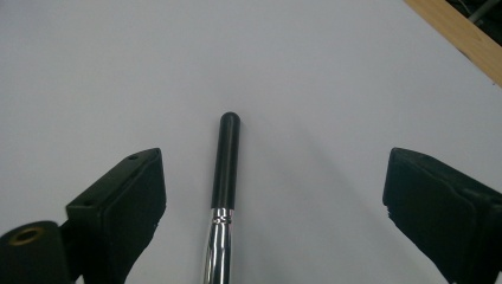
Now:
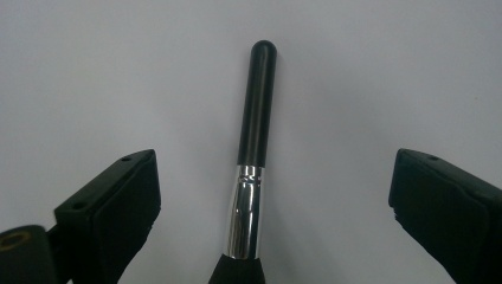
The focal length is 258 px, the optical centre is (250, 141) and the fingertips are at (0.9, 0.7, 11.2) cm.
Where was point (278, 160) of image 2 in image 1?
[245, 205]
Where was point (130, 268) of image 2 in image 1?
out of view
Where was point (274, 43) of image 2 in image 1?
[237, 114]
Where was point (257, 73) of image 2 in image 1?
[225, 136]
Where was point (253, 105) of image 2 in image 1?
[223, 160]
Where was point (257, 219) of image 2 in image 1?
[229, 254]
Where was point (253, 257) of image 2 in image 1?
out of view
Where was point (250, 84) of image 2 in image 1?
[220, 144]
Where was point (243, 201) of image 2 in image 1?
[216, 240]
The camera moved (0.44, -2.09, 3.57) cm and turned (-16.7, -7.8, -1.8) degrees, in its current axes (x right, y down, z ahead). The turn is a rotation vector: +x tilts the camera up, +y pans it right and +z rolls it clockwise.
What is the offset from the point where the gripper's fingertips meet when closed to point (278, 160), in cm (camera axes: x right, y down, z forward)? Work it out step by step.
Match in image 1: (245, 205)
Lens distortion: small
With the camera's turn undone = (245, 205) rotated by (16.7, 7.8, 1.8) degrees = (279, 129)
Disparity in y = 129 − 160 = -31 px
Pixels from centre = 129 − 141 = -12 px
Depth = (focal length × move down − pixels from centre × move ahead) / disparity = (258 × (-2.09) − (-12) × 3.57) / (-31) = (-539.22 − (-42.84)) / (-31) = -496.38 / (-31) = 16.0 cm
Right of the camera = (x − centre x) × depth / focal length = (278 − 250) × 16.0 / 258 = 1.7 cm
Down from the camera = (y − centre y) × depth / focal length = (160 − 141) × 16.0 / 258 = 1.2 cm
From the fingertips = (right, down, depth) − fingertips = (1.7, 1.2, 16.0) − (0.9, 0.7, 11.2) = (0.8, 0.5, 4.8) cm
Between the fingers? no
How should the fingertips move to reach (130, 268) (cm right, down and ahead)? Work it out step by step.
Match in image 1: out of view, so can't triangulate
Depth by eye ≈ 15.4 cm
Right of the camera = (x − centre x) × depth / focal length = (130 − 250) × 15.4 / 258 = -7.2 cm
Down from the camera = (y − centre y) × depth / focal length = (268 − 141) × 15.4 / 258 = 7.6 cm
From the fingertips = (right, down, depth) − fingertips = (-7.2, 7.6, 15.4) − (0.9, 0.7, 11.2) = (-8.1, 6.9, 4.2) cm
Between the fingers? no
